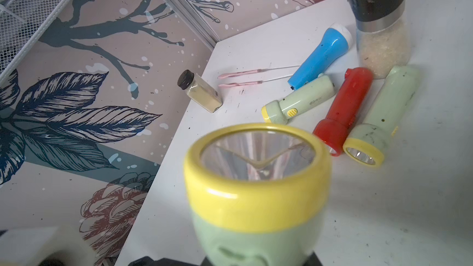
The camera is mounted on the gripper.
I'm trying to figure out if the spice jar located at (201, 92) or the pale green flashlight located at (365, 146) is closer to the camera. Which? The pale green flashlight
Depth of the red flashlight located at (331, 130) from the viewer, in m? 0.241 meters
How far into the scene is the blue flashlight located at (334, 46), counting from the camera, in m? 0.299 meters
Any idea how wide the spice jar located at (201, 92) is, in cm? 5.0 centimeters
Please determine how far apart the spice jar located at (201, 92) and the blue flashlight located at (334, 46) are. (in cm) 29.6 centimeters
